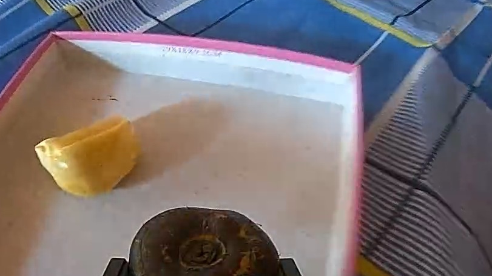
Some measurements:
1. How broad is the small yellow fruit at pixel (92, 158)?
3.1 centimetres
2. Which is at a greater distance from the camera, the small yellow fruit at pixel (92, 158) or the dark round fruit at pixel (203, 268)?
the small yellow fruit
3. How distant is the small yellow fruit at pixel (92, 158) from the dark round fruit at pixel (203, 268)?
8.2 centimetres
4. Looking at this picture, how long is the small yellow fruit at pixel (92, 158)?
4.4 centimetres
